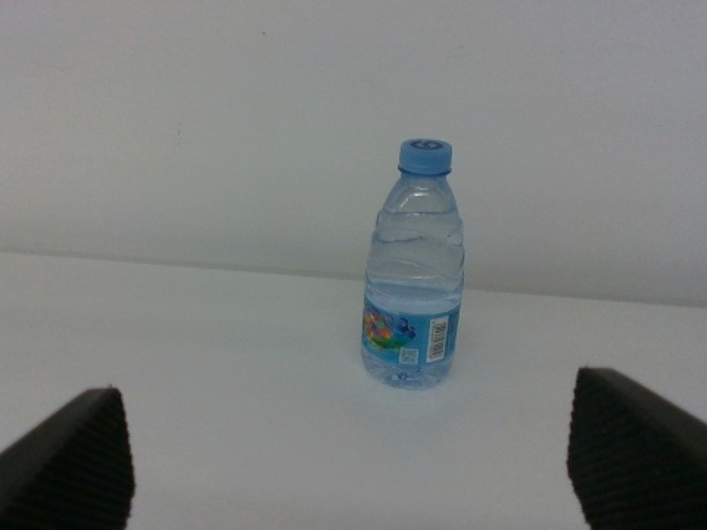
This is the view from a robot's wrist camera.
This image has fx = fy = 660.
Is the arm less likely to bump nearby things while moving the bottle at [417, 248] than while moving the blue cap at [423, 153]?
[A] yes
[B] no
[B]

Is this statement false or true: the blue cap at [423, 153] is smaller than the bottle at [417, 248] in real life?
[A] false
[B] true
[B]

